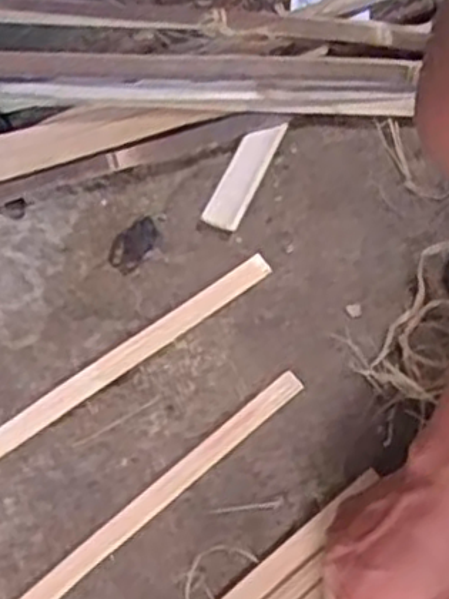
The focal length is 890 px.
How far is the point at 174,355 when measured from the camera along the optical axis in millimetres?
675

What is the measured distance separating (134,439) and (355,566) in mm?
200

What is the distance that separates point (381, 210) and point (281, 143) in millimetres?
102

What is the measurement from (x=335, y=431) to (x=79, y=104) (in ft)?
1.14

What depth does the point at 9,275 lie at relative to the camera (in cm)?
70.3

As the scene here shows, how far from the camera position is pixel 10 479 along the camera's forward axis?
0.63 meters

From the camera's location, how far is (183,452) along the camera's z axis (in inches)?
25.21

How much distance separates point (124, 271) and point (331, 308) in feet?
0.56

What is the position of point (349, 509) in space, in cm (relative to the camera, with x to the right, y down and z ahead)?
(7.6, 12.8, 54.0)

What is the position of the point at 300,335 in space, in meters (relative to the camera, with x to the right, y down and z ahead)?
(0.058, 0.028, 0.675)

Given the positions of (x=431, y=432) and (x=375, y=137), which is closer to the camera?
(x=431, y=432)

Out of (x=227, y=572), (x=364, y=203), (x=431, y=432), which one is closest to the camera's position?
(x=431, y=432)

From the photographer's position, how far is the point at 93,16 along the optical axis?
29.97 inches

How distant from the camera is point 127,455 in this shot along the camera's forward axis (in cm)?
64.0

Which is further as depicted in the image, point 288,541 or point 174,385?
point 174,385

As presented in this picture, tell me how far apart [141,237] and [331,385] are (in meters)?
0.20

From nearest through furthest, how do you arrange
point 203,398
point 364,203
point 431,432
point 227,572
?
1. point 431,432
2. point 227,572
3. point 203,398
4. point 364,203

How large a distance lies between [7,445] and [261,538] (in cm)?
19.2

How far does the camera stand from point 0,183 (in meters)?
0.73

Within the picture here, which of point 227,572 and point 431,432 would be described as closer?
point 431,432

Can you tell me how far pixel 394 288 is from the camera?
27.10 inches

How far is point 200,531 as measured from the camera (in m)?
0.61

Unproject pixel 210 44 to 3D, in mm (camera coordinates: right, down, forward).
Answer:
(-12, -217, 750)
